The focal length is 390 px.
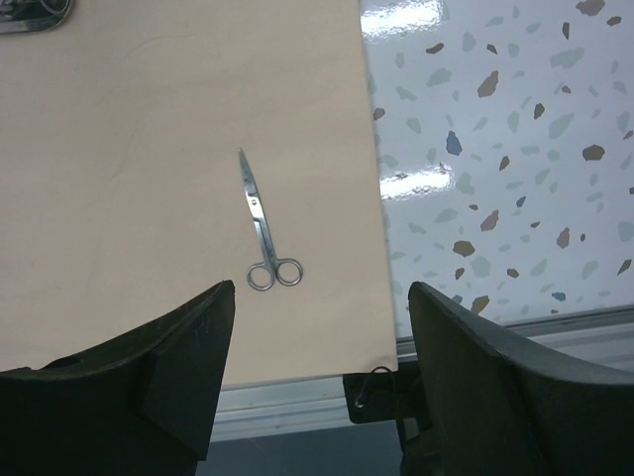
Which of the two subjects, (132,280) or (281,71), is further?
(132,280)

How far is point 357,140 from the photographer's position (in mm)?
333

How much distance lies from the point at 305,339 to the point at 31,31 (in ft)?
1.158

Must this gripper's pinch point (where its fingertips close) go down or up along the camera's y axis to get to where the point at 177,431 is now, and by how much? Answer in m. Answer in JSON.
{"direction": "down", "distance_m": 0.026}

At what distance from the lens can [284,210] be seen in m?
0.356

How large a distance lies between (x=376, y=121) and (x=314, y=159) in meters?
0.062

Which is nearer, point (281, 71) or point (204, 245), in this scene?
point (281, 71)

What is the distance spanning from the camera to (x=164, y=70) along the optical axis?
0.312 metres

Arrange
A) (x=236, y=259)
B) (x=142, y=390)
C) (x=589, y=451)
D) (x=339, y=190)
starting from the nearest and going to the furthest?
(x=589, y=451), (x=142, y=390), (x=339, y=190), (x=236, y=259)

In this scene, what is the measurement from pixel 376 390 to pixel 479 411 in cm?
36.4

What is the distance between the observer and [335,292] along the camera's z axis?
15.18 inches

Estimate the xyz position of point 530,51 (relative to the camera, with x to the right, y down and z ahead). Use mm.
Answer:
(164, -154, 308)

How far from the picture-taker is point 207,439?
116 mm

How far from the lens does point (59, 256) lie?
14.71 inches

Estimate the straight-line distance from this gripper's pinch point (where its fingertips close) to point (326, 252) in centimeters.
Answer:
22.1

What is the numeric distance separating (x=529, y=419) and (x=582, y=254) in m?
0.380

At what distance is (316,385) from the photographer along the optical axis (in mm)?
430

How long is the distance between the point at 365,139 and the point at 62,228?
0.959 feet

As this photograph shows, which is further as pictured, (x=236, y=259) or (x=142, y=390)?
(x=236, y=259)

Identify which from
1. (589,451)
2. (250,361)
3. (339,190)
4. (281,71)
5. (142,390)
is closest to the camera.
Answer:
(589,451)

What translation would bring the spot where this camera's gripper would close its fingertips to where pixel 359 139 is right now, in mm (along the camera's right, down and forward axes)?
(30, -107, 183)

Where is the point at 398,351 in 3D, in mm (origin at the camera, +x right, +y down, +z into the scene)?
(78, 114, 415)

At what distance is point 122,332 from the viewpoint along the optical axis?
40.5 centimetres

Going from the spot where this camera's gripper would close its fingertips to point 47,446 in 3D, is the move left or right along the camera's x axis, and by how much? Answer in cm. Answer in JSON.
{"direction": "left", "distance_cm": 3.7}

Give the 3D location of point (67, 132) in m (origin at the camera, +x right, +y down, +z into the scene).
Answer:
(-0.221, -0.096, 0.330)

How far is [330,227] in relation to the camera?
0.361m

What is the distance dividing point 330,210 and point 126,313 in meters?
0.235
